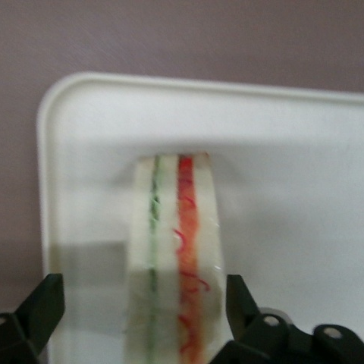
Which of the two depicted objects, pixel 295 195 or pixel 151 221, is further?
pixel 295 195

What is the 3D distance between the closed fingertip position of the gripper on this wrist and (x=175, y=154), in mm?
83

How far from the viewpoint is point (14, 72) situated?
0.599ft

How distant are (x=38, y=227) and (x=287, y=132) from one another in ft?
0.617

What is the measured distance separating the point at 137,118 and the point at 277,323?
0.464 ft

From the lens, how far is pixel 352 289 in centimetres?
23.6

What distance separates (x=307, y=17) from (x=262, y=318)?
17.8 centimetres

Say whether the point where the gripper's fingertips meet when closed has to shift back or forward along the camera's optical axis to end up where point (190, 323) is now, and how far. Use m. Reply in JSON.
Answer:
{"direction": "back", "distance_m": 0.023}

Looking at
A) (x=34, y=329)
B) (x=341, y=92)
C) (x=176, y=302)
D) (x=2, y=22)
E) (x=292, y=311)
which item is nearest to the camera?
(x=34, y=329)

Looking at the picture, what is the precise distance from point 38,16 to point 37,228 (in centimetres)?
14.0

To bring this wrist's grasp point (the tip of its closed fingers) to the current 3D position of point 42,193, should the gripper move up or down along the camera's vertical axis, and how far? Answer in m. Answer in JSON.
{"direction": "up", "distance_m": 0.047}

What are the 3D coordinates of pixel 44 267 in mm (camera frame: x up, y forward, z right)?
(-64, 216, -104)

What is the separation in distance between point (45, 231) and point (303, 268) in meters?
0.193

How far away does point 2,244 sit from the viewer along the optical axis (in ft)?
0.688

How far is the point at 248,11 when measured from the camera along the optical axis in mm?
183

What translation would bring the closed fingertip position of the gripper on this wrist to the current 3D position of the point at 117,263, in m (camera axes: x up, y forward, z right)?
(-0.006, 0.053, -0.029)

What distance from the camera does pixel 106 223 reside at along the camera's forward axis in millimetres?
207

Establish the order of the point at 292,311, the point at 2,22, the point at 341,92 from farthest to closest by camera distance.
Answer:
the point at 292,311 > the point at 341,92 > the point at 2,22

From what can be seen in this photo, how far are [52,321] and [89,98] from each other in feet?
0.429

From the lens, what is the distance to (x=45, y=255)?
0.205 m

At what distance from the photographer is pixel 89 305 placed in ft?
0.728

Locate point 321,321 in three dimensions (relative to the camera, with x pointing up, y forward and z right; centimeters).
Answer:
(-11.3, 24.2, 11.3)

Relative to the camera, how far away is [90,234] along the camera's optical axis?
208mm

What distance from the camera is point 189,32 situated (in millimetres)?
184

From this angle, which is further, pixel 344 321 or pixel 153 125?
pixel 344 321

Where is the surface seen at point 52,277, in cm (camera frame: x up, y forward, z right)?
(-4.6, 13.9, -6.3)
